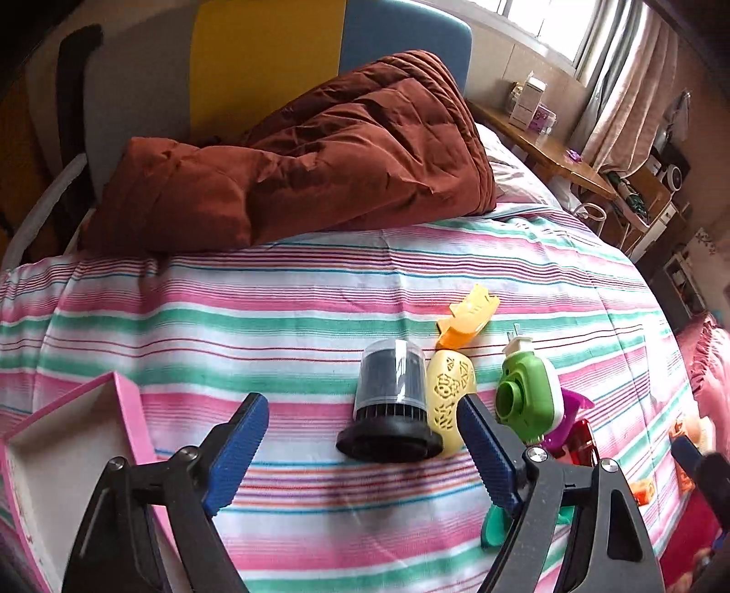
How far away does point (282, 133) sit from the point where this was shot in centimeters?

29.6 cm from the camera.

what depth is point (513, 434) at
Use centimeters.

8.1 cm.

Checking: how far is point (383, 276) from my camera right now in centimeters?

That's 24.2 cm.

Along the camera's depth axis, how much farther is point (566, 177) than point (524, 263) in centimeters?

About 30.4 cm further away.

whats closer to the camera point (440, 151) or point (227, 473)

I'd say point (227, 473).

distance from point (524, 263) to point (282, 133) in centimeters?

Estimated: 34.6 cm.

